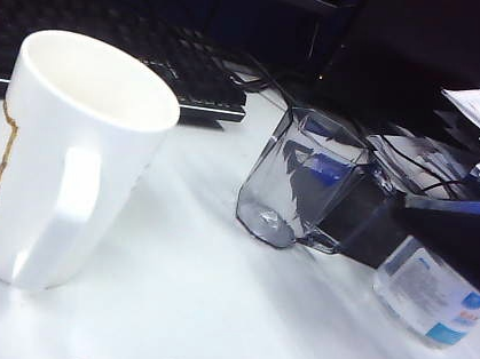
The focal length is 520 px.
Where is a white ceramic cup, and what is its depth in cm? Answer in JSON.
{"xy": [70, 158], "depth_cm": 22.8}
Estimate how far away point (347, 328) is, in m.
0.399
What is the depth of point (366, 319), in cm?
42.0
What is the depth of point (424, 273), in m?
0.400
